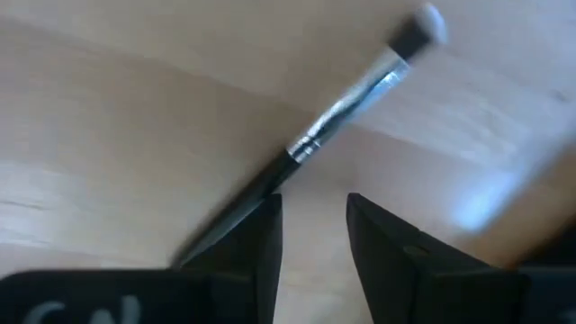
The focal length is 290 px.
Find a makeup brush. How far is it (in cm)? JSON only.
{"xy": [420, 32], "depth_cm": 8.1}
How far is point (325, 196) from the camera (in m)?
0.11
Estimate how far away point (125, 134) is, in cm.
9.7
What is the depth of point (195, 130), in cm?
9.7
